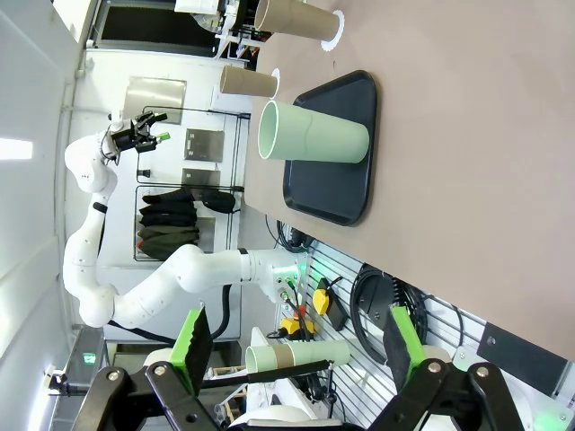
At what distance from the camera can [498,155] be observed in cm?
28.2

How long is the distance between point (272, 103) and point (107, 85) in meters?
4.317

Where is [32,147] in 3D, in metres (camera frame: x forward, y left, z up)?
(2.558, 2.633, 0.787)

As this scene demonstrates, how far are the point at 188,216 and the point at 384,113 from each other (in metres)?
3.814

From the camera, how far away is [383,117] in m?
0.461

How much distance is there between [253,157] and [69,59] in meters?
3.769

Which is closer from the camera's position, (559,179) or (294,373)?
(559,179)

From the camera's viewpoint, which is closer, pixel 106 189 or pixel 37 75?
pixel 106 189

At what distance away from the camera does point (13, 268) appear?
221.5 centimetres

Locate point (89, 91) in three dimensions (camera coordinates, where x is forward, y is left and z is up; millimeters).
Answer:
(3539, 2660, 1779)

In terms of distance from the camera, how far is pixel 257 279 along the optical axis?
100.8 centimetres

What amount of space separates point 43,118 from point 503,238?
394.8cm

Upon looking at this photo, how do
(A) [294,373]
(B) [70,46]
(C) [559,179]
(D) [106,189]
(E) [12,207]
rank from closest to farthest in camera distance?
1. (C) [559,179]
2. (A) [294,373]
3. (D) [106,189]
4. (E) [12,207]
5. (B) [70,46]

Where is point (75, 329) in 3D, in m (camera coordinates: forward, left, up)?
(3.818, 3.067, -1.514)

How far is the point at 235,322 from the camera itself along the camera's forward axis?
4.523 m

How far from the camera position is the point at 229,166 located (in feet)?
14.431

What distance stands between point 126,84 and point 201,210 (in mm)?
2052

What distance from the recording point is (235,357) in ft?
14.758

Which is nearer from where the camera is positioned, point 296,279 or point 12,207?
point 296,279

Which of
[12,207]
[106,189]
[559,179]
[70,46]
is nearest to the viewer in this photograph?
[559,179]

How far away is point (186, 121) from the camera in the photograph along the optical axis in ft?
13.408

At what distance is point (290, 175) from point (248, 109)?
3.825 m

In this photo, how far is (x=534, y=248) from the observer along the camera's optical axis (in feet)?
0.797
